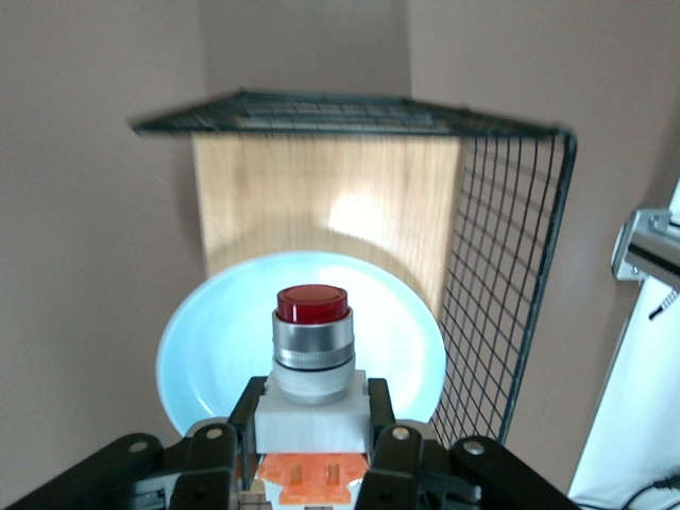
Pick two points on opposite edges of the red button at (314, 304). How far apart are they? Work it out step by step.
True size ≈ 2.2 cm
Edges: (278, 304), (347, 304)
Size in pixels = 347 − 278 = 69 px
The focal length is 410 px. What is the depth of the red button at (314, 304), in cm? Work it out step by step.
Distance = focal length × true size ÷ size in pixels = 410 × 2.2 ÷ 69 = 13.1 cm
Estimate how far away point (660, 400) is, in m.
0.553
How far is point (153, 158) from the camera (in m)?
0.370
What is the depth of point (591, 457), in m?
0.590
